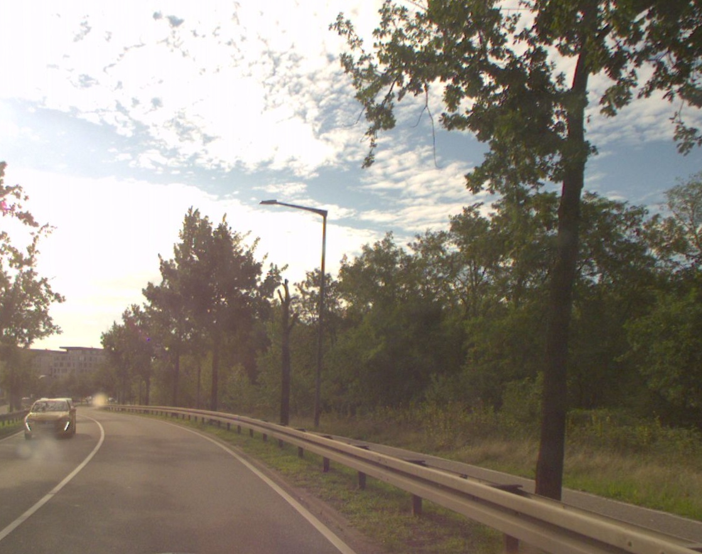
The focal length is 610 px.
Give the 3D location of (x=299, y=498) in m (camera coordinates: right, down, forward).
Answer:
(-0.71, 3.04, 8.25)

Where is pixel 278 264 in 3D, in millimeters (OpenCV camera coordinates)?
(-3604, -592, 29233)

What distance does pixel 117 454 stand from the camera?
14180 millimetres

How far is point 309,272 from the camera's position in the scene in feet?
159

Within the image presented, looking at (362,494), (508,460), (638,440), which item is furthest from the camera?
(638,440)

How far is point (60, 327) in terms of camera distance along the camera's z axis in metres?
27.4

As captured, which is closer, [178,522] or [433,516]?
[178,522]

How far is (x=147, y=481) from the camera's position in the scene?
9.67 metres

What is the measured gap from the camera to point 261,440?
53.6 feet

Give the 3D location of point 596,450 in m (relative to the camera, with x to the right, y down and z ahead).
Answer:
(4.98, 3.71, 14.09)

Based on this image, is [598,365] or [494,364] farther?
[598,365]

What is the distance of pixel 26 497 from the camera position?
8009mm

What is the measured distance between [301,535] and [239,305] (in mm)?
23484

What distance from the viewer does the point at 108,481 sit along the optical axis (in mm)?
9704

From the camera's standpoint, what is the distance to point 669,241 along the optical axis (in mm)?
35294

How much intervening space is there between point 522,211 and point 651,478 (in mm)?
5260

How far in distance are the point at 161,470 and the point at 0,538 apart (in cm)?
579

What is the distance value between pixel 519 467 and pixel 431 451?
340 centimetres

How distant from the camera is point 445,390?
28.1 m

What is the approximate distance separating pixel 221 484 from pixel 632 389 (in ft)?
72.7

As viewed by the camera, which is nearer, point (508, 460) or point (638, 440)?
point (508, 460)

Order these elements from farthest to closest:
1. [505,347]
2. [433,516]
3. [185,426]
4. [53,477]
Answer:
[505,347] > [185,426] > [53,477] > [433,516]

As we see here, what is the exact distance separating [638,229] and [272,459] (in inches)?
872
